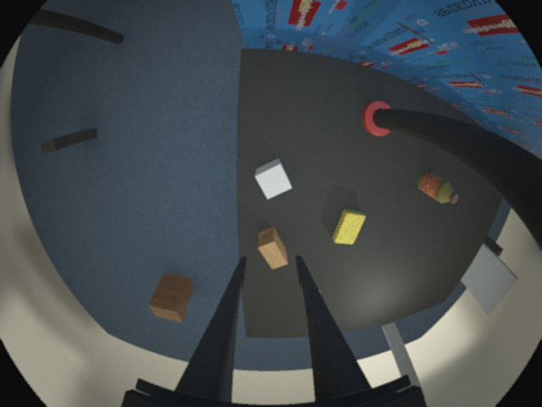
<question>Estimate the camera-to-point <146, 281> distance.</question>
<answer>64.2 in</answer>
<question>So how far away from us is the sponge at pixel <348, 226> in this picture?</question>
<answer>19.2 in</answer>
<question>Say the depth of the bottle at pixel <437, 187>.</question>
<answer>14.9 in</answer>
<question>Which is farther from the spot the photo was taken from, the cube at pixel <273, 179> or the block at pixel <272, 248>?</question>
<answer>the block</answer>
